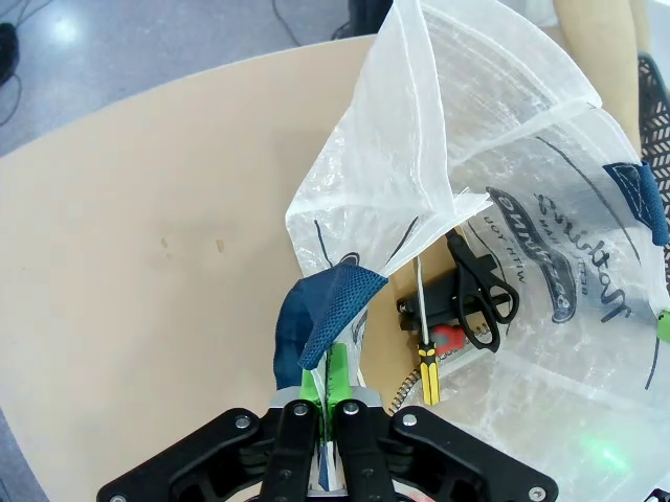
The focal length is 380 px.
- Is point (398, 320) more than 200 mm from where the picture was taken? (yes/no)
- Yes.
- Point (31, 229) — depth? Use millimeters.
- 339 mm.
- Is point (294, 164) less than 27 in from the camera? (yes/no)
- Yes.
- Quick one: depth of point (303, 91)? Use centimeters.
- 38.1 cm.
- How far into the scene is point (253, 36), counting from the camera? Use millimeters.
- 1255 mm.
